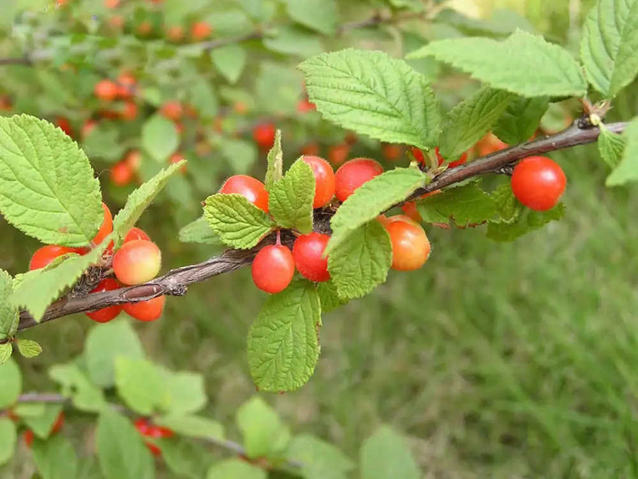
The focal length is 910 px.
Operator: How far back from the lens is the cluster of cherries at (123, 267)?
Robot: about 7.5 in
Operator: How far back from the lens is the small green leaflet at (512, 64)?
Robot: about 7.2 in
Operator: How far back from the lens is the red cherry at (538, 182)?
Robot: about 7.6 in
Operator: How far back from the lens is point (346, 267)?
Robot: about 7.5 in
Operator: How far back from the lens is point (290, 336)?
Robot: about 8.2 in
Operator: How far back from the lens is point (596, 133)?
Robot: about 7.5 in
